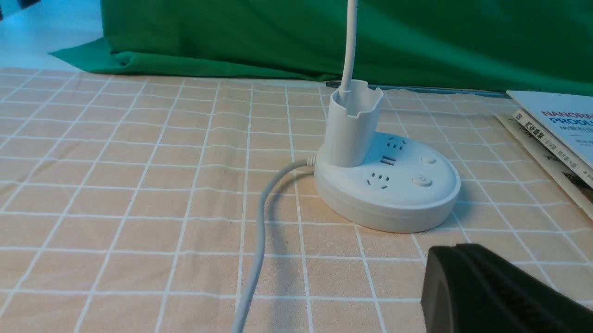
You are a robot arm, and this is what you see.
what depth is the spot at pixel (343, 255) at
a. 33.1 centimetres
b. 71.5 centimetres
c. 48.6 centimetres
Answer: a. 33.1 centimetres
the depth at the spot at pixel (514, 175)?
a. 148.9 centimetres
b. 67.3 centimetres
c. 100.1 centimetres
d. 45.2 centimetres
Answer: d. 45.2 centimetres
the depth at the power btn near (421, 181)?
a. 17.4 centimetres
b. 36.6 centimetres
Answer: b. 36.6 centimetres
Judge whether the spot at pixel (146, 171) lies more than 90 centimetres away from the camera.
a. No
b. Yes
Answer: a. No
